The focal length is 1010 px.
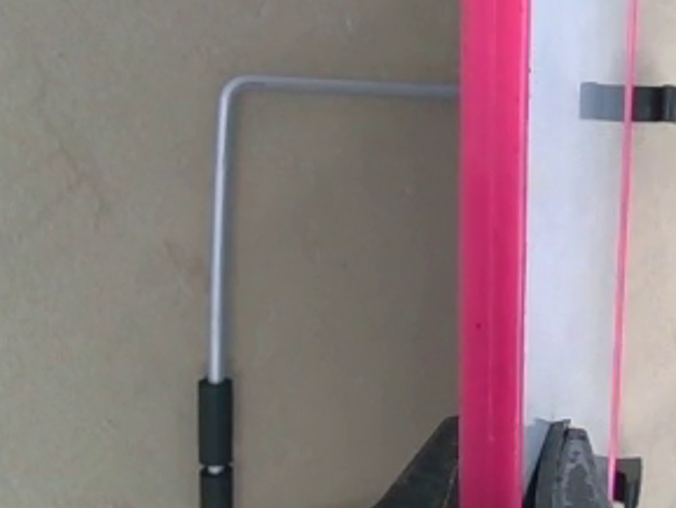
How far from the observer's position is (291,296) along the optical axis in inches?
13.07

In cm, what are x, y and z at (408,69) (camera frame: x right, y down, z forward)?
(2.4, -6.0, 33.3)

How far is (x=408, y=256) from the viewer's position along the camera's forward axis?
0.347m

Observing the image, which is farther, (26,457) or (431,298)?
(431,298)

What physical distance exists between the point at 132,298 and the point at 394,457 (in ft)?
0.361

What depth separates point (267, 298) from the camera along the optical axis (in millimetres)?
329

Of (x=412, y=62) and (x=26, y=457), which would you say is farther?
(x=412, y=62)

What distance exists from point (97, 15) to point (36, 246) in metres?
0.065

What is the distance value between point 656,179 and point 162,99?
19.6cm

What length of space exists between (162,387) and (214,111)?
0.084 meters

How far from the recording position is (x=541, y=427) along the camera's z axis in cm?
12.1

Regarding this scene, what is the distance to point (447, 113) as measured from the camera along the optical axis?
343 millimetres

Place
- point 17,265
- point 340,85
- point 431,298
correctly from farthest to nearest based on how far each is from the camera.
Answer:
point 431,298 > point 340,85 > point 17,265

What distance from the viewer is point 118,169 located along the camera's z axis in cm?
30.2

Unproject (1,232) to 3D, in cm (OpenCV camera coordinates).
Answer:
(-8.7, -0.5, 29.3)

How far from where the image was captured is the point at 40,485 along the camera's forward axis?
0.311m

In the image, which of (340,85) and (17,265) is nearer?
(17,265)

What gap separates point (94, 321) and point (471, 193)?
0.229 meters

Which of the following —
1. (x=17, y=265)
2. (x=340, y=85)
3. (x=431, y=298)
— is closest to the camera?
(x=17, y=265)

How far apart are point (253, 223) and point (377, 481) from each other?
4.11 inches

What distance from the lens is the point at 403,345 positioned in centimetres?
35.3

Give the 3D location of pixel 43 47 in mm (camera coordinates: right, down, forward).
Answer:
(-75, -54, 288)

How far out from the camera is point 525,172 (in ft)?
0.304
